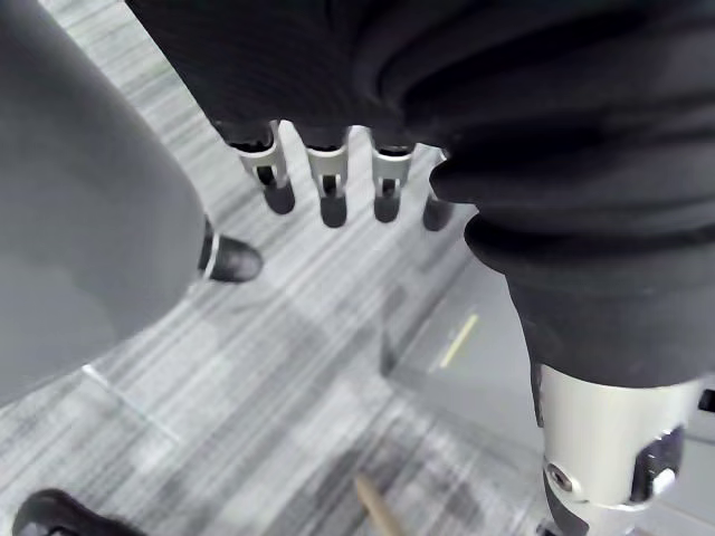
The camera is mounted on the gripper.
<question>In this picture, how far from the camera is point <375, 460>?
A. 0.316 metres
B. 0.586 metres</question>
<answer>B</answer>
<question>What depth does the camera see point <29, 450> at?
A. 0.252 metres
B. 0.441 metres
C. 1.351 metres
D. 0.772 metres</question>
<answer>B</answer>
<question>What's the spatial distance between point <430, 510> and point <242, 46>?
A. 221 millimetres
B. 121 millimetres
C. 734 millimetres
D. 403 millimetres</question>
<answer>C</answer>
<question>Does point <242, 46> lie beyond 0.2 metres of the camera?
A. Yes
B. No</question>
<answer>B</answer>
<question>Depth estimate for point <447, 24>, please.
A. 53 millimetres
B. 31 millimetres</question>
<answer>A</answer>
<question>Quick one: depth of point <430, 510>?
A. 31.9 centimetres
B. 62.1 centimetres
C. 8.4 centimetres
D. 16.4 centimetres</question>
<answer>B</answer>
